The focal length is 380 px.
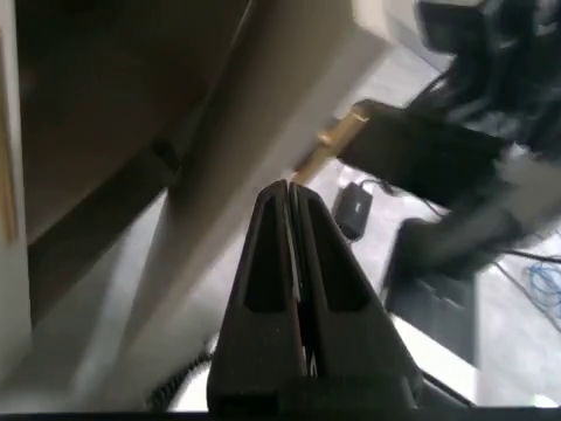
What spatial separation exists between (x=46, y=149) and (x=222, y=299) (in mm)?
548

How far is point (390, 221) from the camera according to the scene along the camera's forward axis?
124.3 centimetres

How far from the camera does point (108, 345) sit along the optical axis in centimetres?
69.0

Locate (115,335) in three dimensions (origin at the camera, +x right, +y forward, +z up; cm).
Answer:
(-31.6, 70.5, -23.7)

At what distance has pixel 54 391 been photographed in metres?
0.61

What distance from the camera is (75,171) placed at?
419 mm

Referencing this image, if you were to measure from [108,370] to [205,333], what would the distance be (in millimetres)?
205

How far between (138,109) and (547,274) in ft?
5.27

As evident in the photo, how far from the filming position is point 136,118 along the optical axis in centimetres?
50.2

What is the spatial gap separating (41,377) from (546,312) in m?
1.52

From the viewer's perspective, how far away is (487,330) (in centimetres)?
119.2

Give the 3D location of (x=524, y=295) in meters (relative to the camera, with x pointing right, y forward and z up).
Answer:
(0.851, 1.365, -0.297)

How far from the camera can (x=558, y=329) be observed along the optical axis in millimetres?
1367

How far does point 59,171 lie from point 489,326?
4.127ft

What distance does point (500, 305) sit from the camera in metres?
1.28

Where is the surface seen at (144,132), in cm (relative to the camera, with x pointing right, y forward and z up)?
(-18.3, 50.1, 10.4)

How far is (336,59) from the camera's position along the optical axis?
0.555ft
